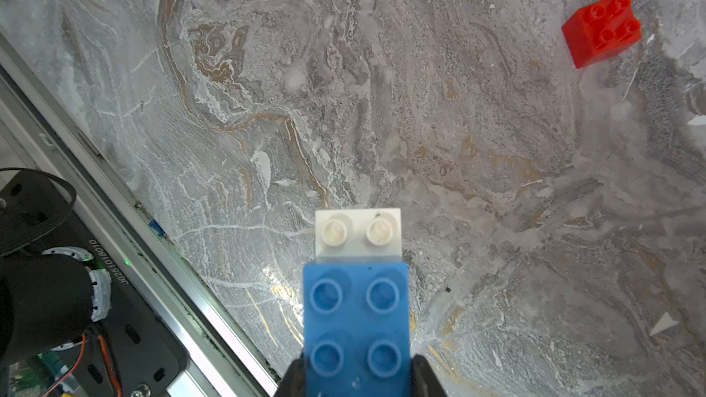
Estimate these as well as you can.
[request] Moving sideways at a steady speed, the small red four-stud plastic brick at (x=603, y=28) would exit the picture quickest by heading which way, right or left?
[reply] right
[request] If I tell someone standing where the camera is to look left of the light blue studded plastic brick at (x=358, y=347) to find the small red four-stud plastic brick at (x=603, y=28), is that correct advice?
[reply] no
